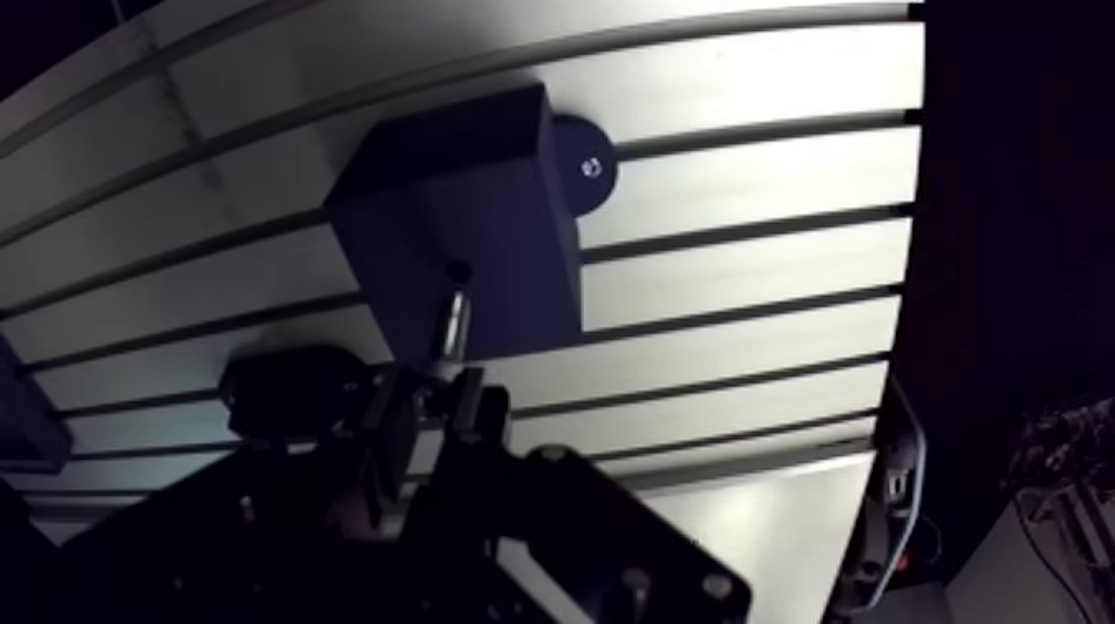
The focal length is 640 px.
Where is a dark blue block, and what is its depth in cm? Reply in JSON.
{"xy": [447, 196], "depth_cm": 19.9}
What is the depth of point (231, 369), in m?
0.346
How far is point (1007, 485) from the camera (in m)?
1.818
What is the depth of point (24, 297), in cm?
31.3
